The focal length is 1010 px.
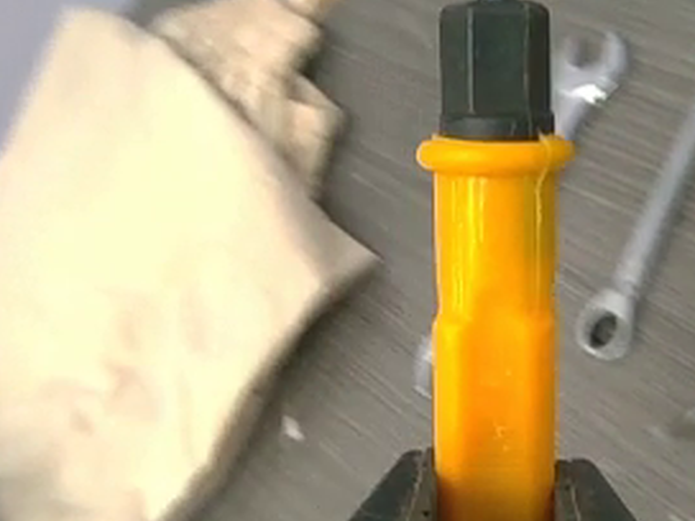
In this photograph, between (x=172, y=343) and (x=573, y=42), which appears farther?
(x=172, y=343)

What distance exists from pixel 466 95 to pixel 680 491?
0.264m

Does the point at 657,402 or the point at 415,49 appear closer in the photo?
the point at 657,402

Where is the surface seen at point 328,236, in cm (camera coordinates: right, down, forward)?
(-0.8, -1.1, 47.6)

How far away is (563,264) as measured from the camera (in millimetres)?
408

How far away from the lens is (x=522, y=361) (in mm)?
122

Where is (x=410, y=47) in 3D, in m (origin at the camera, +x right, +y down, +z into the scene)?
(0.032, -0.105, 0.511)

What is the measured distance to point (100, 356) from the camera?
1.744 feet

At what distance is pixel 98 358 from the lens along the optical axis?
532 mm

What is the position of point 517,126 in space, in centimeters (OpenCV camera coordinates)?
(2.0, -1.6, 12.1)

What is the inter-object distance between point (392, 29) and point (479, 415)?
0.422m

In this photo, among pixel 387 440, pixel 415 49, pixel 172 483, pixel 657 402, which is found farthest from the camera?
pixel 415 49

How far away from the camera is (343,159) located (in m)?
0.514

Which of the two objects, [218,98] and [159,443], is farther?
[218,98]

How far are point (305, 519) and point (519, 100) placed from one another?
360mm

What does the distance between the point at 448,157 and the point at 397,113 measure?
0.384m

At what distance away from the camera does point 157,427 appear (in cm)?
48.7

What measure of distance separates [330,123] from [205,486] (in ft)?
0.611

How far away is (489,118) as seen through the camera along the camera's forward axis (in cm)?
12.1

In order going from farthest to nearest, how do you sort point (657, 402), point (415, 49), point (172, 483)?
point (415, 49)
point (172, 483)
point (657, 402)

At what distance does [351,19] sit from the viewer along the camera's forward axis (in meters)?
0.547

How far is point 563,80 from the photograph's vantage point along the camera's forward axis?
1.426ft

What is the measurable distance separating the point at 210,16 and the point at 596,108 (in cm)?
23.9
